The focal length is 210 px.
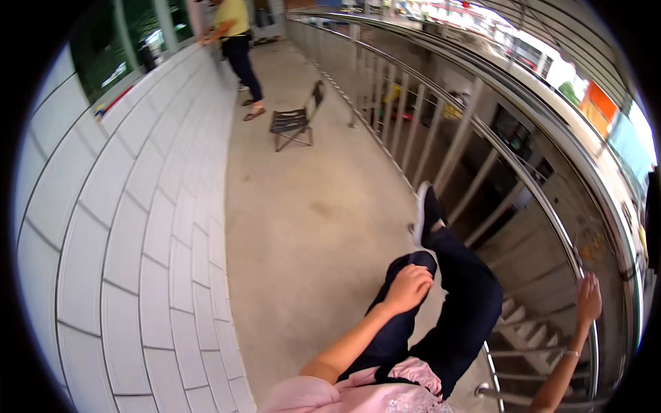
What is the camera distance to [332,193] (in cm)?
129.1

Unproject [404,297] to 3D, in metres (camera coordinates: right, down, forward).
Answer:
(0.145, 0.175, 0.438)

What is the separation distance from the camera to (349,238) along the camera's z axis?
115.1 centimetres

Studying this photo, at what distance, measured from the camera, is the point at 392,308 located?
426 millimetres

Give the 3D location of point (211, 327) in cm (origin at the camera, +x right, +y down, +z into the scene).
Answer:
(-53.6, 45.3, 68.6)

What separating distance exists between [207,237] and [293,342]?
670 mm

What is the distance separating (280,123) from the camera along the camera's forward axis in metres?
1.53

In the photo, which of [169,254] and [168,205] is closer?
[169,254]

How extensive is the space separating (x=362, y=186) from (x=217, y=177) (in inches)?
36.44

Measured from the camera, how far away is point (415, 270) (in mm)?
489

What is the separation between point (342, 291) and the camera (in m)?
1.01

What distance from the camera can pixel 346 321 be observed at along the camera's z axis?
95.7 cm

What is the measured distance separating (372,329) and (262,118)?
2105mm

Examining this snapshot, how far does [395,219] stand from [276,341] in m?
0.93

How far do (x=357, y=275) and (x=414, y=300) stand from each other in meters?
0.64

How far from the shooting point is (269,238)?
1081mm

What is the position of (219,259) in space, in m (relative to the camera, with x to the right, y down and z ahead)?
(-0.643, 0.214, 0.998)

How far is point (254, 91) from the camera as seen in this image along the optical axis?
1.75 m

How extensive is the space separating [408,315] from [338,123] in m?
1.63
